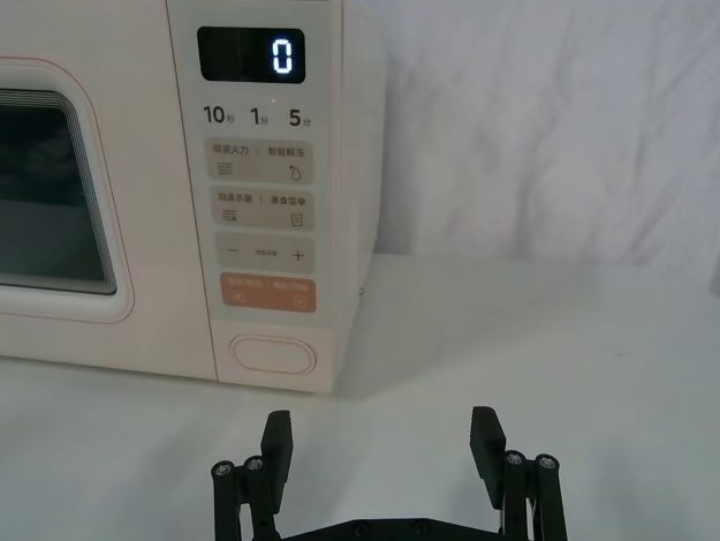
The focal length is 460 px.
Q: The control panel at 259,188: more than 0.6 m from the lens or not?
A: no
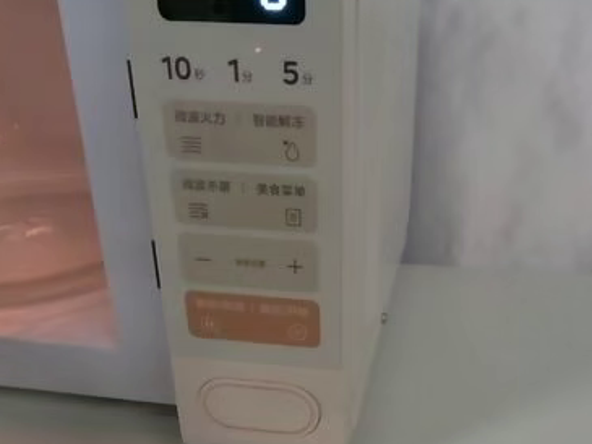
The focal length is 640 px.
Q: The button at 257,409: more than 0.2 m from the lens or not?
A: yes
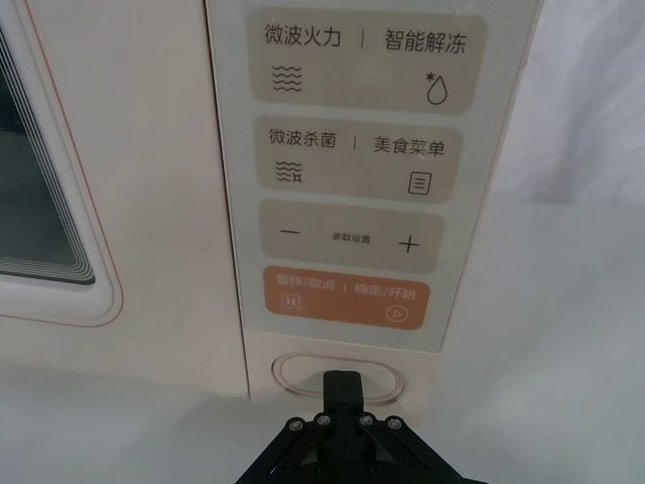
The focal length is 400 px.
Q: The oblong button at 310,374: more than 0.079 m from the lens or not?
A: yes
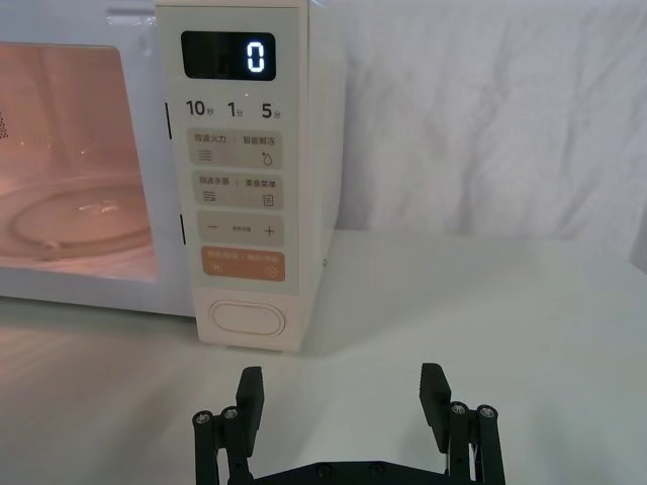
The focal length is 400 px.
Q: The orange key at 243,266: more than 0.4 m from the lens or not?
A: no
